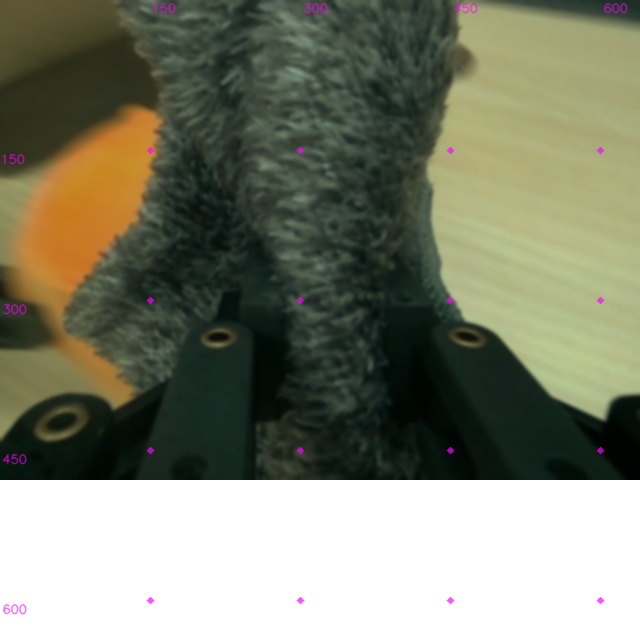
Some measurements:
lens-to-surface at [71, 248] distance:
16.0 centimeters
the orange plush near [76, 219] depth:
16.3 centimeters
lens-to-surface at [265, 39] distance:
7.6 centimeters
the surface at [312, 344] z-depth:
7.7 centimeters
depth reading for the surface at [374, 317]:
8.0 centimeters
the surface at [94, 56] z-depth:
34.9 centimeters
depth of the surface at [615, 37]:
34.9 centimeters
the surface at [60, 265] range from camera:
15.8 centimeters
